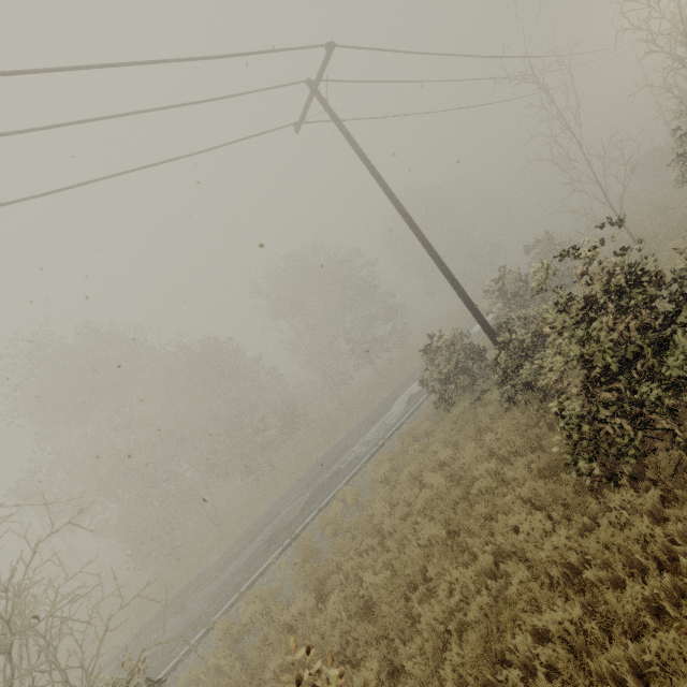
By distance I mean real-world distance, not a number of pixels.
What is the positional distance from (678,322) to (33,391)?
31031mm

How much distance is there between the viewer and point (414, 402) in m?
18.8

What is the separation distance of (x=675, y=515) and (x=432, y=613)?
3992 millimetres

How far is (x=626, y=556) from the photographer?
477 centimetres

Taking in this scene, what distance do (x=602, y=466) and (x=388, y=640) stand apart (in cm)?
505

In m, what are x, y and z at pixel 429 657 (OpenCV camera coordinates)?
(1.31, 4.75, 5.20)

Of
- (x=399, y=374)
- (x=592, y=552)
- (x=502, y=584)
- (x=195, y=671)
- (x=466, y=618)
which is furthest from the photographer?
(x=399, y=374)

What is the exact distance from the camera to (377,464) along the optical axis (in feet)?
47.2

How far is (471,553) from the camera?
7062 mm

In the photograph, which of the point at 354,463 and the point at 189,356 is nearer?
the point at 354,463

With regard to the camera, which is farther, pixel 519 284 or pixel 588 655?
pixel 519 284

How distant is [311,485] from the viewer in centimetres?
1719

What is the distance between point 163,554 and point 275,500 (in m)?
9.25

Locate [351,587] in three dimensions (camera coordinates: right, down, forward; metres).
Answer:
(0.20, 6.16, 8.66)

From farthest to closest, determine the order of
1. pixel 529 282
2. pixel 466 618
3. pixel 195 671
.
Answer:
pixel 529 282 > pixel 195 671 > pixel 466 618

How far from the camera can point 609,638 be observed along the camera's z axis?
4.33 m

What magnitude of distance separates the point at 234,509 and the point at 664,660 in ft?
79.5

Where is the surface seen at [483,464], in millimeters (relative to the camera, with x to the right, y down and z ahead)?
(3409, 2939, 8359)

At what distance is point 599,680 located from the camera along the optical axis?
3.91 m

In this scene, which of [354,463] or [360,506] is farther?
[354,463]

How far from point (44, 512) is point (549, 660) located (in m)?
30.1
